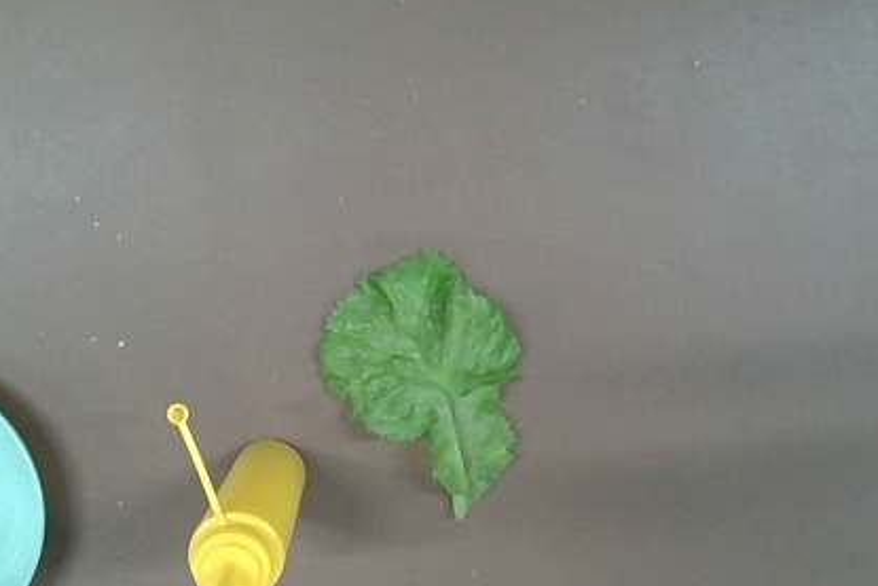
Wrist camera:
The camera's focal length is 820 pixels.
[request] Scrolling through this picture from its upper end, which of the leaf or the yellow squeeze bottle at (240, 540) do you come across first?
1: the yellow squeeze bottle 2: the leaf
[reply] 2
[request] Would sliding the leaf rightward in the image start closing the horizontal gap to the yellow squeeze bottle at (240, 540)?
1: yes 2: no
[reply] 2
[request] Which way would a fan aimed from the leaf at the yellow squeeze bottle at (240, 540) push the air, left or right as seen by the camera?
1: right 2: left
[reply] 2
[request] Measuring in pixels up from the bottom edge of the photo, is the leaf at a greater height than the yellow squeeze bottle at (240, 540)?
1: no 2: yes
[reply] 2
